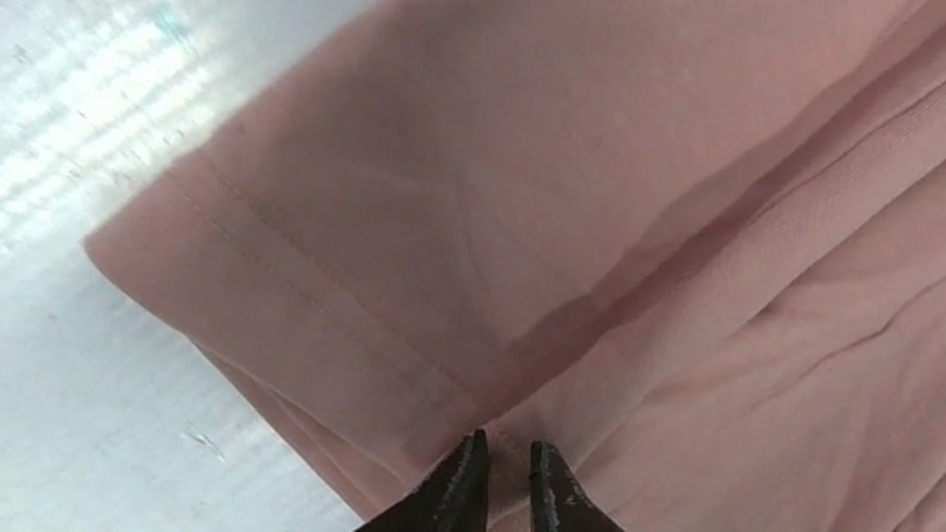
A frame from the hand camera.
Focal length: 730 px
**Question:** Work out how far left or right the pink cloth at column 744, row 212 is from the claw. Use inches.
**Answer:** 2.1 in right

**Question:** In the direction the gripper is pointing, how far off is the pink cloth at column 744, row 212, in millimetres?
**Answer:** 57 mm

